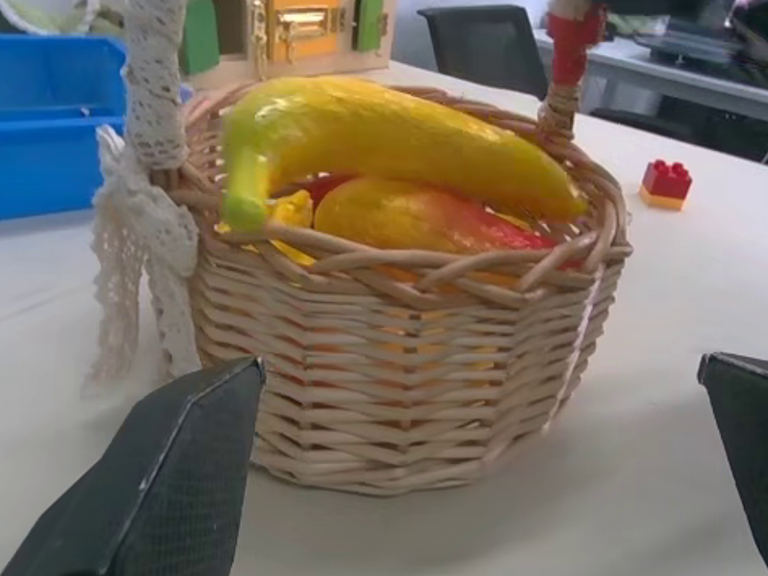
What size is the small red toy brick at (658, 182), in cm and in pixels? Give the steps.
Physical size ~ 4.1 cm
Edges: (641, 178), (689, 190)
Size in the image = sqrt((689 - 641)**2 + (190 - 178)**2) = 49 px
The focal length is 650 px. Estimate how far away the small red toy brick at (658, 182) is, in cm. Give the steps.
Distance from the camera = focal length * physical size / size in the image = 650 * 4.1 / 49 = 54.4 cm
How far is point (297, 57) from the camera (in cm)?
70.9
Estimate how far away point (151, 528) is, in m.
0.062
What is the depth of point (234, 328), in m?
0.202
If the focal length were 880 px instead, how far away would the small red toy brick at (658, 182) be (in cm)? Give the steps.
Distance from the camera = focal length * physical size / size in the image = 880 * 4.1 / 49 = 73.6 cm
